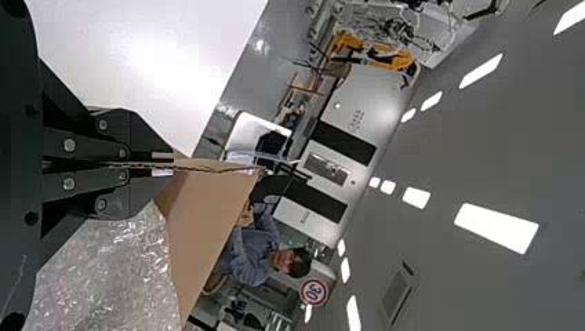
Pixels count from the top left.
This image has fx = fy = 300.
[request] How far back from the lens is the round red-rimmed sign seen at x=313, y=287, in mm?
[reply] 4759 millimetres
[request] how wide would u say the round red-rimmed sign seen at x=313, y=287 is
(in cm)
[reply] 44.1 centimetres
